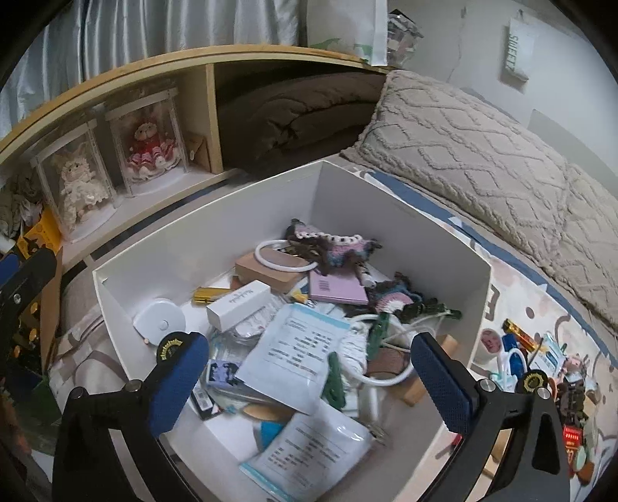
quick check: the spot at pixel [336, 161] or the spot at pixel [213, 180] closer to cam? -> The spot at pixel [213, 180].
Guess how far the spot at pixel [367, 450] is from the lens. -> 139 millimetres.
Along the viewing direction, how far away is the spot at pixel [241, 131]? -> 410 millimetres.
i need the depth for the spot at pixel [398, 407] -> 182 millimetres.
Give an estimate of the distance between the spot at pixel [336, 161] and the spot at pixel [376, 368]. -> 549 millimetres.
Estimate depth: the spot at pixel [376, 368]. -> 209 millimetres.
At what distance from the camera does the spot at pixel [127, 280] appear? -> 171 millimetres.
